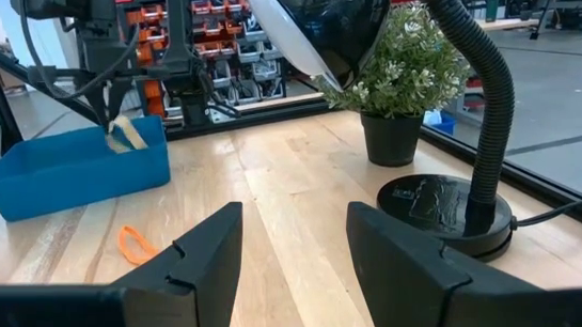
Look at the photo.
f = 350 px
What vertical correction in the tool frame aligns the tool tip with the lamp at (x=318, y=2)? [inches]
Shift 2.8 in up.
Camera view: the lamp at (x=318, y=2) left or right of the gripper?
The lamp at (x=318, y=2)? right.
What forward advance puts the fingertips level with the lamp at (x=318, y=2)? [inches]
5.9 in forward.
